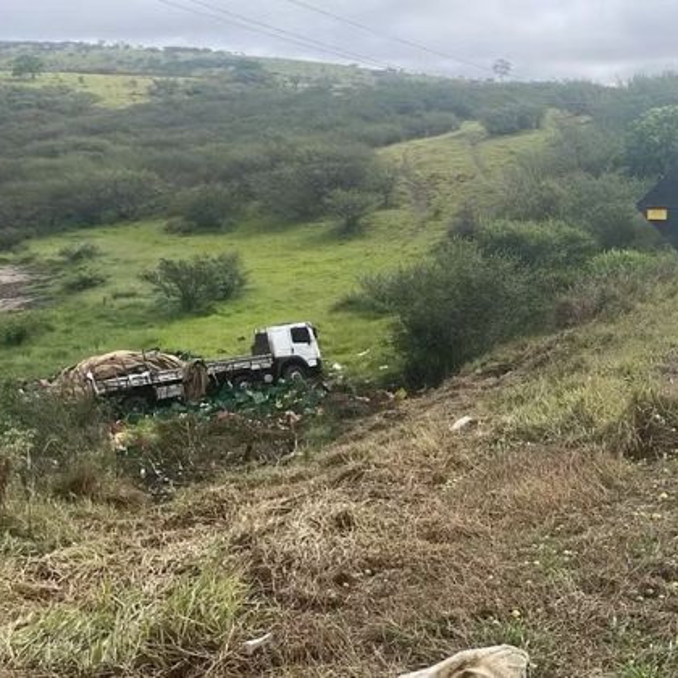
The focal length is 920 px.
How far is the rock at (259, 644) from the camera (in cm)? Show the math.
Edge pixels: (241, 652), (273, 635)
Real size ≈ 17.7 cm
Apparent size = √((273 - 241)² + (652 - 635)²) = 36 px
Distance from the camera = focal length · real size / apparent size = 920 · 17.7 / 36 = 452.3 cm
